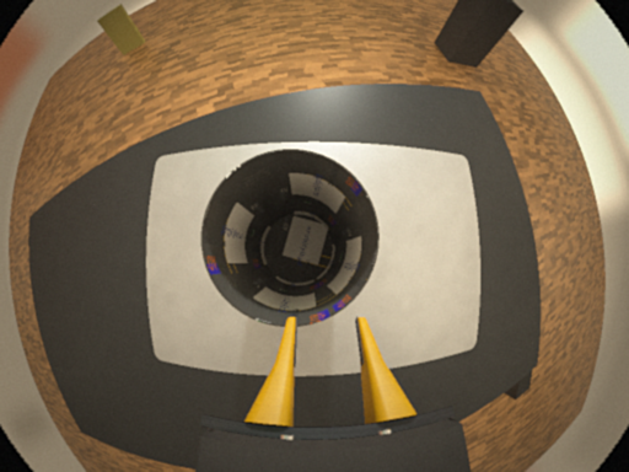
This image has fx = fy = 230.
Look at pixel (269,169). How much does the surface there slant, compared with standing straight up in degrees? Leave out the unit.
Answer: 1
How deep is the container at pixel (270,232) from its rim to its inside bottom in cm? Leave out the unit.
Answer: 20.4
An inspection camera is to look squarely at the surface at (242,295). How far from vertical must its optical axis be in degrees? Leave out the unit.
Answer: 89
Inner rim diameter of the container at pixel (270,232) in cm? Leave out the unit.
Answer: 13.1
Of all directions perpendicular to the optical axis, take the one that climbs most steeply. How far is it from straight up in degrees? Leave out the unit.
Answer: 84
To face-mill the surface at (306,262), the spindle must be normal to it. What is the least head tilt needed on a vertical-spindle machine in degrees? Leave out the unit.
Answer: 0
